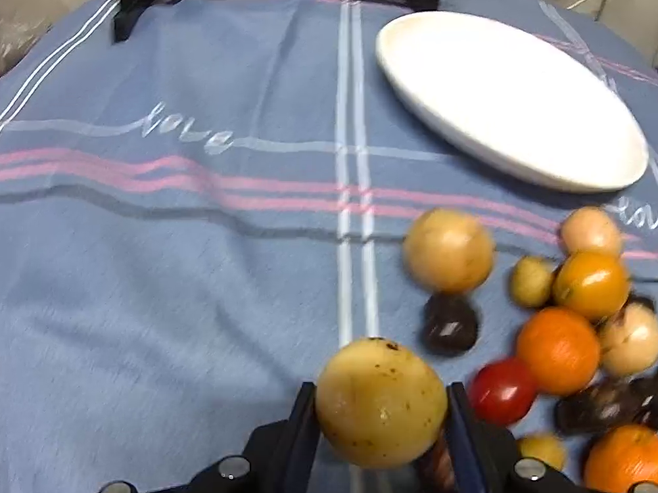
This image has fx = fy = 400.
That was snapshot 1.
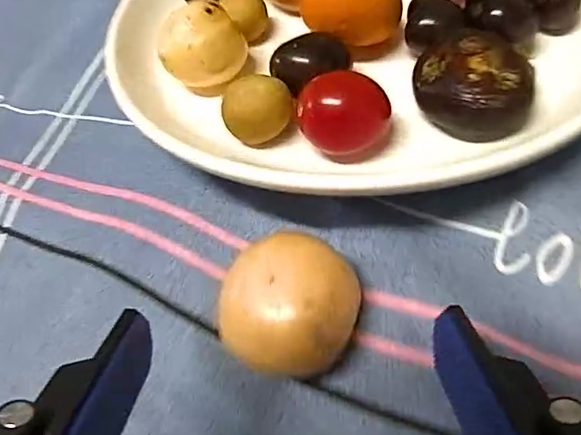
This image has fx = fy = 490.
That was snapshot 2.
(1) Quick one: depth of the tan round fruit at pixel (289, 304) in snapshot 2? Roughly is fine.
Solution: 5 inches
